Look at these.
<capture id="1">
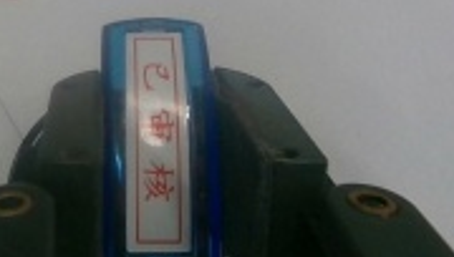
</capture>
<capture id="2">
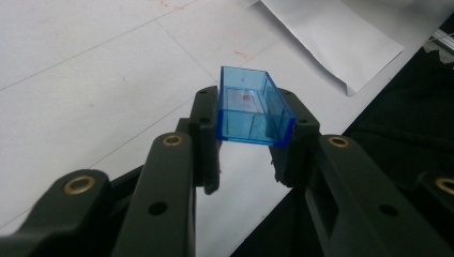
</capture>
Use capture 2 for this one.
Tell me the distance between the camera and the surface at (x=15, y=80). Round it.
About 7 inches from the camera.
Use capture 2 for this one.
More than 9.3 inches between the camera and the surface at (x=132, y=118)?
No
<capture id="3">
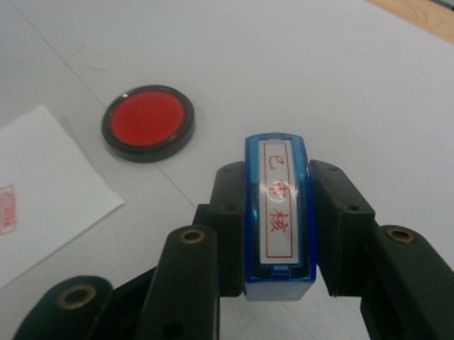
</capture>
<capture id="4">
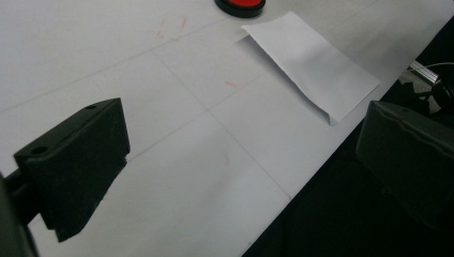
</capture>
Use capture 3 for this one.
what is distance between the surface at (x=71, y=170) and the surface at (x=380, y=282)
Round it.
They're about 9 inches apart.
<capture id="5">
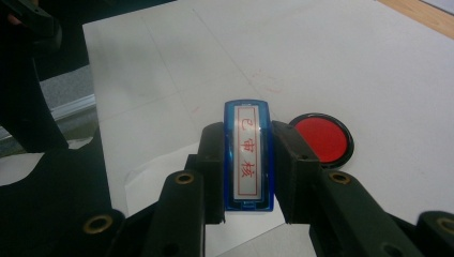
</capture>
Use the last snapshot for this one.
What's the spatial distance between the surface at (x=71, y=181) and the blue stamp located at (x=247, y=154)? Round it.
Best guess: 12 inches.
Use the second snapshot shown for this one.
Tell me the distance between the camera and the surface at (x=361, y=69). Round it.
Estimated at 10 inches.
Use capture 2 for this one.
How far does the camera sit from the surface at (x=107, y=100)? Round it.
7 inches from the camera.
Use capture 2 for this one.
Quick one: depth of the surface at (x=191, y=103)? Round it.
That's 8 inches.
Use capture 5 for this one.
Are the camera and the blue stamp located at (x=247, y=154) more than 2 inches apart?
Yes
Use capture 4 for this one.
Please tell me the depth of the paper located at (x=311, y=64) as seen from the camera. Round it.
Around 11 inches.
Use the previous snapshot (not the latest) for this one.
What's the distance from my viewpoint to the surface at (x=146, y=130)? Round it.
About 8 inches.
